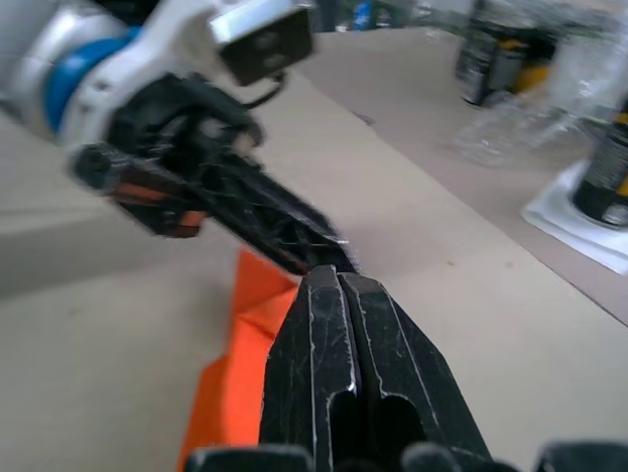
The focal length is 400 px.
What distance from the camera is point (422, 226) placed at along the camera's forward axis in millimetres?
282

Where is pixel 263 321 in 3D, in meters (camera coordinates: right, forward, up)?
(-0.025, 0.199, -0.043)

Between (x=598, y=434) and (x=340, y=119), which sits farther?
(x=340, y=119)

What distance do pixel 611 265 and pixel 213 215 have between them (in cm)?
26.3

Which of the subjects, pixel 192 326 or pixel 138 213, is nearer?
pixel 138 213

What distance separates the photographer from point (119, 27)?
0.161m

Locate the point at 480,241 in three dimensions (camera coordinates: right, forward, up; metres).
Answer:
(0.116, 0.273, -0.004)

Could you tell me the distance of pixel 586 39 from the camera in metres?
0.336

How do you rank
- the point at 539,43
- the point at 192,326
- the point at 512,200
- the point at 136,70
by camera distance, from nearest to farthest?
the point at 136,70
the point at 192,326
the point at 512,200
the point at 539,43

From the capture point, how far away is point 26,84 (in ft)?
0.506

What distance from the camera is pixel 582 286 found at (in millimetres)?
246

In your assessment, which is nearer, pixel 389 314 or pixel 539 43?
pixel 389 314

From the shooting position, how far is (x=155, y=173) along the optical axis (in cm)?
14.2

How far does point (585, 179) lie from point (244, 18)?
27.4 centimetres

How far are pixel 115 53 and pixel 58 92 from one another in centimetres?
2.7

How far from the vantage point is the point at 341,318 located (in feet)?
0.232

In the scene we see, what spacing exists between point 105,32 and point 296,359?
0.523ft

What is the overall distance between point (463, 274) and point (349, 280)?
0.608 feet

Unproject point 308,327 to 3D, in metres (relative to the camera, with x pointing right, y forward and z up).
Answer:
(-0.001, 0.069, -0.016)

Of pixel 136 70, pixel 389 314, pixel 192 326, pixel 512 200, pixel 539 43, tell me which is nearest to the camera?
pixel 389 314

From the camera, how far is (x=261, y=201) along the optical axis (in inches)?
6.08

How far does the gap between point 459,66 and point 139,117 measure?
17.39 inches

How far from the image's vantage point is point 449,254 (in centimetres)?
26.1
